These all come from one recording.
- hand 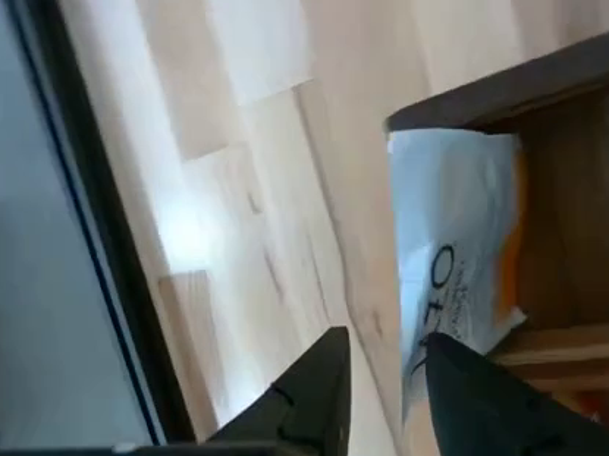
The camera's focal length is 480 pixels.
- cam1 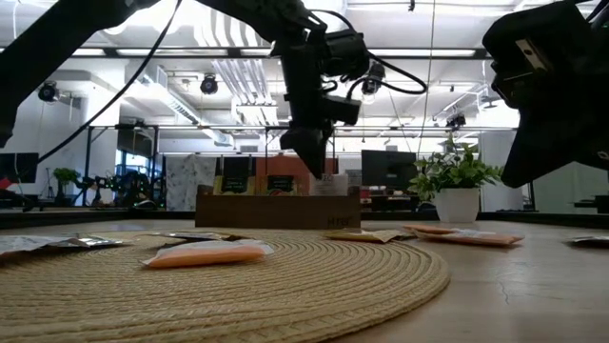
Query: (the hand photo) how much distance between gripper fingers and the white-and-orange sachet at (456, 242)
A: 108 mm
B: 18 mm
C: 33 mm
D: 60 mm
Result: C
